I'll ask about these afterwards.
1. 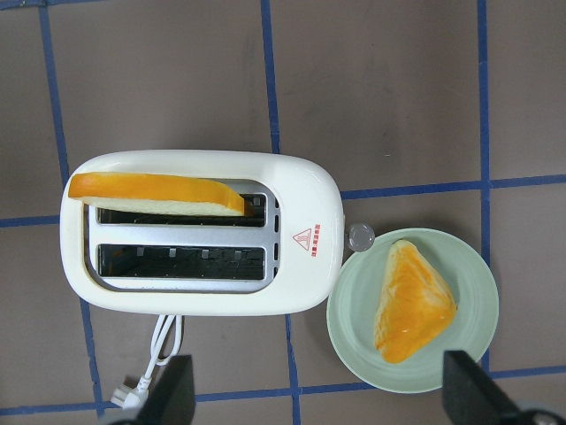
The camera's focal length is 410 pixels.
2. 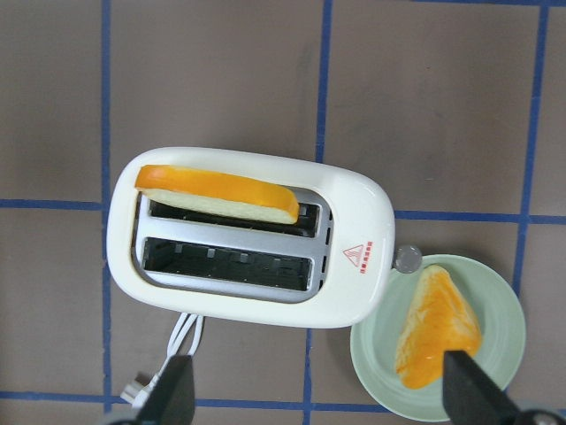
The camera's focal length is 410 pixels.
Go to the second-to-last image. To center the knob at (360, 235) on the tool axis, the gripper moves 5.0 cm right and 2.3 cm up.
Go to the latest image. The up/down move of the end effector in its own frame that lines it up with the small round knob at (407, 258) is 0.4 cm up.
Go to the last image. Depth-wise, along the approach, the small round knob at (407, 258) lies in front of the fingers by 17.4 cm.
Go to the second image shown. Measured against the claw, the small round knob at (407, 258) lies right.
